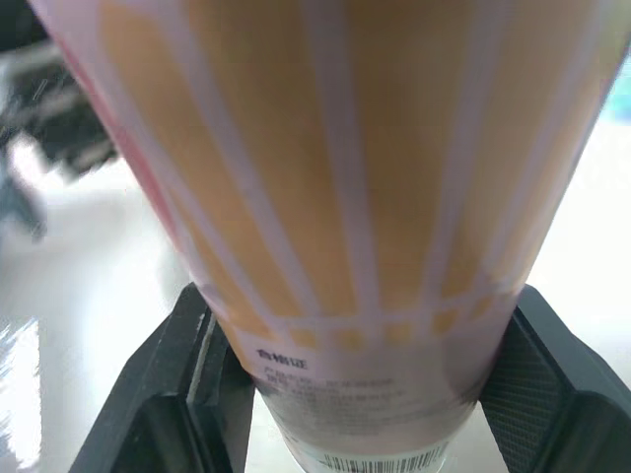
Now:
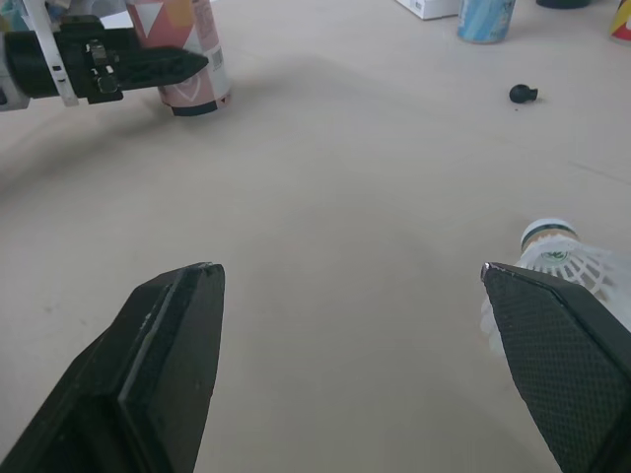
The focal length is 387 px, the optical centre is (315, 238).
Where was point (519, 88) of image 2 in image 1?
out of view
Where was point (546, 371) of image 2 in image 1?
on the gripper
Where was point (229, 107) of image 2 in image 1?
hidden
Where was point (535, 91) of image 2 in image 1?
out of view
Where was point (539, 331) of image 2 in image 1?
on the gripper
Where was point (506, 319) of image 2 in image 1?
on the gripper
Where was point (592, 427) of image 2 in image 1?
on the gripper
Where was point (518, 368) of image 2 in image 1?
on the gripper
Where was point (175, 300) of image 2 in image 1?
on the gripper
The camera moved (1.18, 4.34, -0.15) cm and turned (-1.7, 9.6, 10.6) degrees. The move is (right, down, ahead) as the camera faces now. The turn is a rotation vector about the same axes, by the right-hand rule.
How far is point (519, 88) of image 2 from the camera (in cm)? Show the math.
Same point in image 1: out of view, so can't triangulate
Depth by eye ≈ 30.7 cm
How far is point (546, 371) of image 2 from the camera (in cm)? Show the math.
Same point in image 1: it moves with the camera, so can't triangulate
Depth by eye ≈ 7.4 cm
